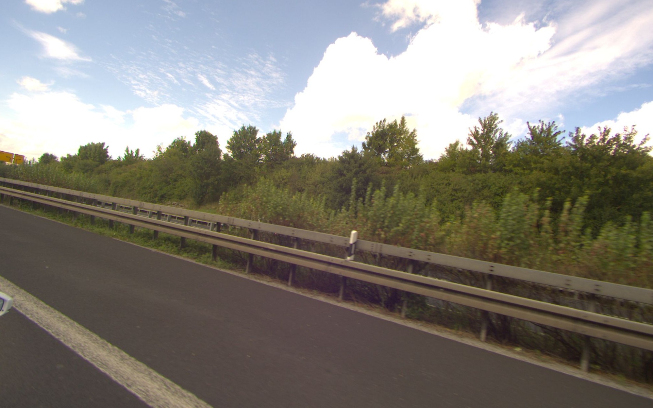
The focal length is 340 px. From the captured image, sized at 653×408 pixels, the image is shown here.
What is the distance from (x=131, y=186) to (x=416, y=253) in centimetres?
6298

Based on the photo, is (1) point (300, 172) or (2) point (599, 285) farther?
(1) point (300, 172)

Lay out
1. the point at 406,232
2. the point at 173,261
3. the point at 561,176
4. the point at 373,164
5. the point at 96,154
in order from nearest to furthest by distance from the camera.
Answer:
the point at 406,232 < the point at 173,261 < the point at 561,176 < the point at 373,164 < the point at 96,154

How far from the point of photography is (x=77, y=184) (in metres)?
15.8

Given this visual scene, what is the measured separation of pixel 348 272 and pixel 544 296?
3361 mm

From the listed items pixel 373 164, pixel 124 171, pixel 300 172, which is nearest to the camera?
pixel 373 164

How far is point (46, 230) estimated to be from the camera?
9579mm

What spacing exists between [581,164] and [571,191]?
221cm

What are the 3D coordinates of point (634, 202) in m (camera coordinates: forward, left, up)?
(19.98, -18.23, 0.61)

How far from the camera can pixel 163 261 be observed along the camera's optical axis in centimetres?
741

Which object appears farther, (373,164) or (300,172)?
(300,172)

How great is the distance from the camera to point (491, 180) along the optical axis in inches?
1067

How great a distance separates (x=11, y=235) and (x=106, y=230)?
3492 mm

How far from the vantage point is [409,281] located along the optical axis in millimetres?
5800

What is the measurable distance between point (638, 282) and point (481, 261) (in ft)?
7.35

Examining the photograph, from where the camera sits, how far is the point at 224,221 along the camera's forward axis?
860 centimetres

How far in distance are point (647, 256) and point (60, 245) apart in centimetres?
1091

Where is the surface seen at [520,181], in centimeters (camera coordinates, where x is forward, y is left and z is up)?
(2567, -1471, 234)

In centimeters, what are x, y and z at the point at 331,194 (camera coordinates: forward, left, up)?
(3150, -36, 171)

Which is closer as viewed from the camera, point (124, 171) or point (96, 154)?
point (124, 171)

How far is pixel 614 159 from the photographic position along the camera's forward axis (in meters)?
20.6

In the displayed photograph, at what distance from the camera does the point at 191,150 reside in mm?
56376

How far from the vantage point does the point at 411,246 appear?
252 inches
